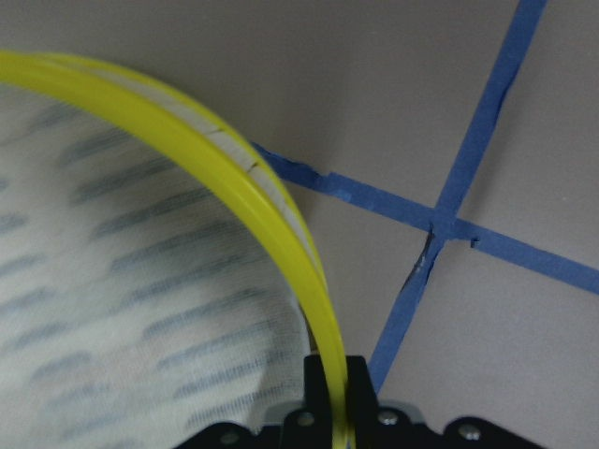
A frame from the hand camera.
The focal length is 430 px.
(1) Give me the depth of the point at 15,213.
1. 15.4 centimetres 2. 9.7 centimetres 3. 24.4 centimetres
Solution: 1. 15.4 centimetres
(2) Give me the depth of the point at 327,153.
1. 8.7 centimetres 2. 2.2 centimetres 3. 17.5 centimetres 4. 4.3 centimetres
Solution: 3. 17.5 centimetres
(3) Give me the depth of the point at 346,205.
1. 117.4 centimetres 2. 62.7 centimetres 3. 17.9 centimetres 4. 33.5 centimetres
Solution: 3. 17.9 centimetres
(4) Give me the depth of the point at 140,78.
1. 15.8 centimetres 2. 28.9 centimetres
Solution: 1. 15.8 centimetres
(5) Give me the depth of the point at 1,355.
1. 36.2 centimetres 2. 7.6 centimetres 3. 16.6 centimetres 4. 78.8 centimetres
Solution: 3. 16.6 centimetres
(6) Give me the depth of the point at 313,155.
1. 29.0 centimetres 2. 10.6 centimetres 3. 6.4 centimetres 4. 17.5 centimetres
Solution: 4. 17.5 centimetres
